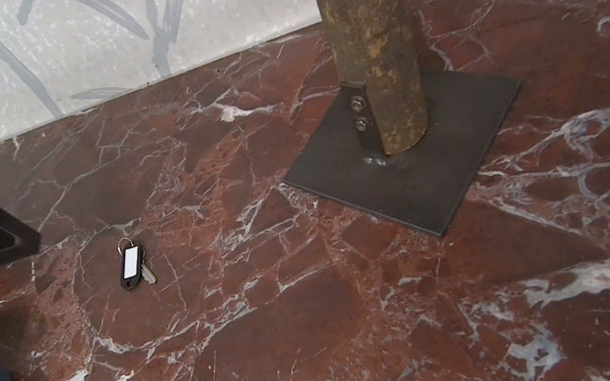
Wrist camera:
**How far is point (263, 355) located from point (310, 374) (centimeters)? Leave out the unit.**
3.8

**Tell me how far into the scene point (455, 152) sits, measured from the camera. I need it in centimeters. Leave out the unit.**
36.6

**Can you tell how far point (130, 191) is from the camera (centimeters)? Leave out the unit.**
46.8

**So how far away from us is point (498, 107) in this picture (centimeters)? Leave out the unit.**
37.8

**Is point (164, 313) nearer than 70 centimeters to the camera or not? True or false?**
True

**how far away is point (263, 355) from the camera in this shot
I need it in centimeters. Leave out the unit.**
31.8

